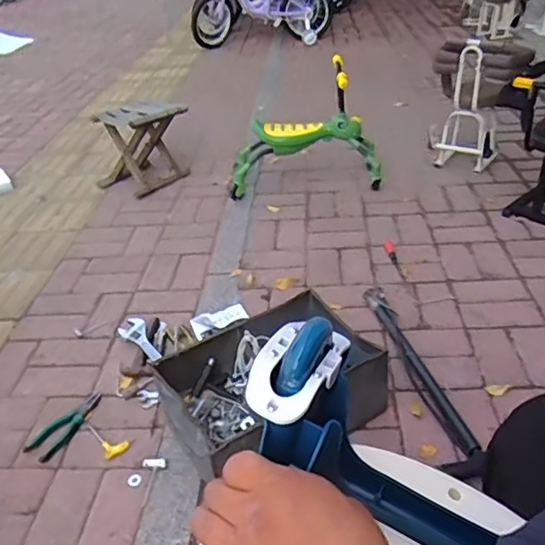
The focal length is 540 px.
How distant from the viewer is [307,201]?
6.152 feet

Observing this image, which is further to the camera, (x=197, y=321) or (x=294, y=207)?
(x=294, y=207)

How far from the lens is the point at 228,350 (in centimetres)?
115.4

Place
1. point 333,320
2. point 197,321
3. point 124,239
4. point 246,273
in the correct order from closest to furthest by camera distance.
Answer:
point 333,320
point 197,321
point 246,273
point 124,239

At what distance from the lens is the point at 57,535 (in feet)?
3.189

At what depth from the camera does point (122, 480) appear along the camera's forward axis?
3.418ft

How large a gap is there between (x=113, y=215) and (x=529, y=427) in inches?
66.11

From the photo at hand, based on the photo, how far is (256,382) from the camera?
1.287 feet

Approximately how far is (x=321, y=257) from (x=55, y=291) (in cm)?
77.5

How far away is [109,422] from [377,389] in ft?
1.958

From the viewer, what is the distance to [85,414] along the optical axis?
1226 millimetres

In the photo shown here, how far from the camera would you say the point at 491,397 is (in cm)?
113.2

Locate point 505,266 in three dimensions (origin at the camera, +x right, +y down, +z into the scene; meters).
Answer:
(0.648, -0.017, 1.480)

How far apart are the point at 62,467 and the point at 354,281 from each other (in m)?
0.851

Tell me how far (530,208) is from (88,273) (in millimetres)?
1379

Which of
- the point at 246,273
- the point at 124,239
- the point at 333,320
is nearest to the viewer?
the point at 333,320

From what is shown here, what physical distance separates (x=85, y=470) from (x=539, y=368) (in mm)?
982

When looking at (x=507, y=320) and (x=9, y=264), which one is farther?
(x=9, y=264)

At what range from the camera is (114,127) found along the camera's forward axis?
205.9 cm

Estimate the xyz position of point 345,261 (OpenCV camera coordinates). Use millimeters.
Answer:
(216, -33, 1576)

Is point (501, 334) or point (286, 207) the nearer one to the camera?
point (501, 334)

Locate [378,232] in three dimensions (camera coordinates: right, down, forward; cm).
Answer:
(33.6, -12.7, 169.9)

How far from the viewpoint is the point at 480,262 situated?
59.83 inches
